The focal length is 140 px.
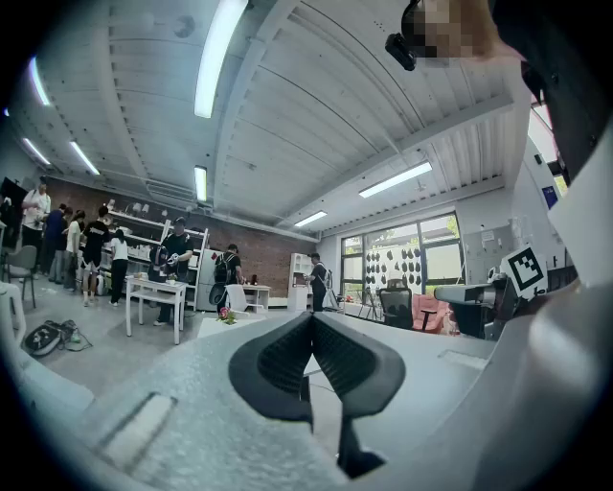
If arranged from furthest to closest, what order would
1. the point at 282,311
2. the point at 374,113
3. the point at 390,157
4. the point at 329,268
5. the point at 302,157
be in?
the point at 329,268 → the point at 282,311 → the point at 302,157 → the point at 390,157 → the point at 374,113

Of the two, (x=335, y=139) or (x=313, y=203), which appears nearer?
(x=335, y=139)

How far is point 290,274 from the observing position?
4824 mm

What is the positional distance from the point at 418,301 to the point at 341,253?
3.050 m

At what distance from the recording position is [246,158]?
2121mm

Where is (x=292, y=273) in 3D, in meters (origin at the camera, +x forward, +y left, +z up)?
(4.782, 0.564, -1.146)

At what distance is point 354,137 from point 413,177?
1.410 meters

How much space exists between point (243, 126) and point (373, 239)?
13.485 ft

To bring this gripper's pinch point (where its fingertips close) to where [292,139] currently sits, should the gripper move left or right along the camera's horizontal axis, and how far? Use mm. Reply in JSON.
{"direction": "left", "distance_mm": 241}

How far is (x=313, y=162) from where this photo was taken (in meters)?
2.188

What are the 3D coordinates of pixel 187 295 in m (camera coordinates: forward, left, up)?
(2.850, 3.053, -1.403)

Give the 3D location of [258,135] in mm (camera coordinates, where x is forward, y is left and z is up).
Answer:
(1693, 711, 1449)

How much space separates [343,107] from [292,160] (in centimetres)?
112.9

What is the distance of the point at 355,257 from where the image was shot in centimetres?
451.6

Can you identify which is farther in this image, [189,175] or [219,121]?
[189,175]

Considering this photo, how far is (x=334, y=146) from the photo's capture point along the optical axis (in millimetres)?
1842

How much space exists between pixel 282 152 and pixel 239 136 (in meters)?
0.670

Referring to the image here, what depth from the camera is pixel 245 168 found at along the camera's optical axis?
2.347 m

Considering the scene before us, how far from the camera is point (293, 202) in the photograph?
3.540m

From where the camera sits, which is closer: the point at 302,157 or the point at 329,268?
the point at 302,157

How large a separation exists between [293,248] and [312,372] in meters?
4.782

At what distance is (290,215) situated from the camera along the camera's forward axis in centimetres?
387.9

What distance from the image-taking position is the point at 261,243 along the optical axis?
455.9 centimetres

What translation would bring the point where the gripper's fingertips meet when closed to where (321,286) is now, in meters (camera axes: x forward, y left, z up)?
(2.728, -0.235, -0.886)

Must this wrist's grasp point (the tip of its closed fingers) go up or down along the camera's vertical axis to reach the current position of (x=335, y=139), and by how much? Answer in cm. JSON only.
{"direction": "up", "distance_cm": 142.2}

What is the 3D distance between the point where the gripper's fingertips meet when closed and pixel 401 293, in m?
2.174

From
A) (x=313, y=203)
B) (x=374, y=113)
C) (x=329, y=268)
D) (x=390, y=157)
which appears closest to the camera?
(x=374, y=113)
